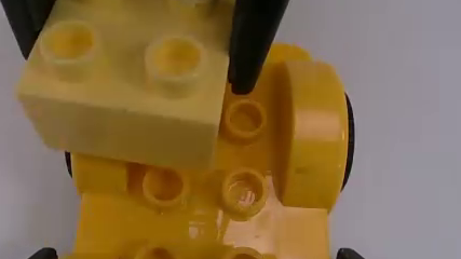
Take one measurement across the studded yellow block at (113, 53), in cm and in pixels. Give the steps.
Physical span ≈ 3.1 cm
Edge pixels: (37, 42), (226, 71)
Span in the image = √((226 − 37)² + (71 − 42)²) = 191 px
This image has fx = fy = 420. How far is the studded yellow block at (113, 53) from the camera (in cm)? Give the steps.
Depth = focal length × physical span ÷ span in the image = 420 × 3.1 ÷ 191 = 6.8 cm
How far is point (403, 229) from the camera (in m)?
0.104
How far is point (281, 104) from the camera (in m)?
0.090
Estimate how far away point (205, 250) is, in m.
0.083
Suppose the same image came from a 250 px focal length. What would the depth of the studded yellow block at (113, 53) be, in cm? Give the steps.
Depth = focal length × physical span ÷ span in the image = 250 × 3.1 ÷ 191 = 4.1 cm
